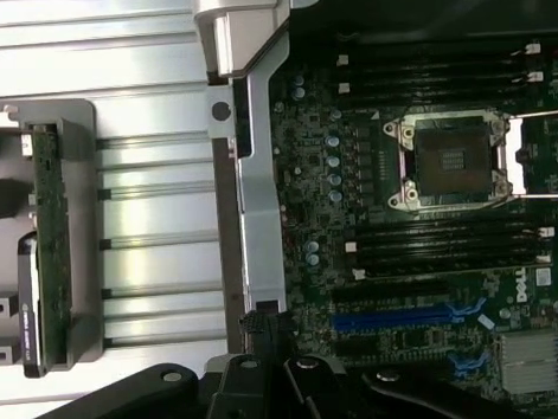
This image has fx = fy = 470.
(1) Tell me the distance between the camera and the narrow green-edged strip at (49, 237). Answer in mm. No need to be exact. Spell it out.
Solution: two hundred ninety-four millimetres
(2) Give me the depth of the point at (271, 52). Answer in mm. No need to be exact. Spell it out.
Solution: two hundred fourteen millimetres
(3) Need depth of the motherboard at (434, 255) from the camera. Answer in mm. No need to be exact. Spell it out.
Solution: three hundred sixty-seven millimetres
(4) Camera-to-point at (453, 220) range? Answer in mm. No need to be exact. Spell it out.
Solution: three hundred sixty-seven millimetres
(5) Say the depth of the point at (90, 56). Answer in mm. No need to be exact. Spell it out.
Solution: three hundred fifty-two millimetres
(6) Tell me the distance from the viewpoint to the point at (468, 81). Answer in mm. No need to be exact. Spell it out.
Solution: three hundred sixty millimetres
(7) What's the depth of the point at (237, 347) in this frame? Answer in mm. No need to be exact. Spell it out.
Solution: three hundred sixty-two millimetres
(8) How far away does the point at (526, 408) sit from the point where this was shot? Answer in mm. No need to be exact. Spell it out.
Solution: three hundred eighty-six millimetres
